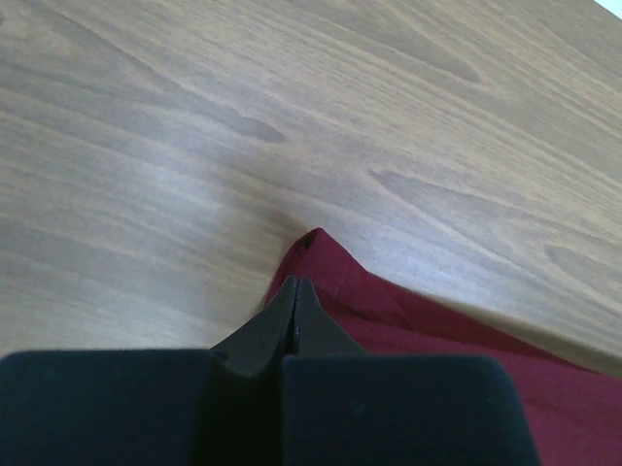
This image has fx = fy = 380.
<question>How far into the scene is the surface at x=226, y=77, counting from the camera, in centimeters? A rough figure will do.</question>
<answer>Roughly 19 centimeters.</answer>
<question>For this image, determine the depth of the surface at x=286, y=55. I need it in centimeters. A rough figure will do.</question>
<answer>Roughly 19 centimeters.</answer>
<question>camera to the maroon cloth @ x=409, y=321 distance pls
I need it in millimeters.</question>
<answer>Roughly 226 millimeters.</answer>
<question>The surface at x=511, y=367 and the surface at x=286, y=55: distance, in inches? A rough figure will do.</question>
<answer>Roughly 9 inches.</answer>
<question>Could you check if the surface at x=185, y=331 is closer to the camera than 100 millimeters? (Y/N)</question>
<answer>N.</answer>
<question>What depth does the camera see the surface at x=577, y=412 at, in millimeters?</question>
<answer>Roughly 260 millimeters.</answer>
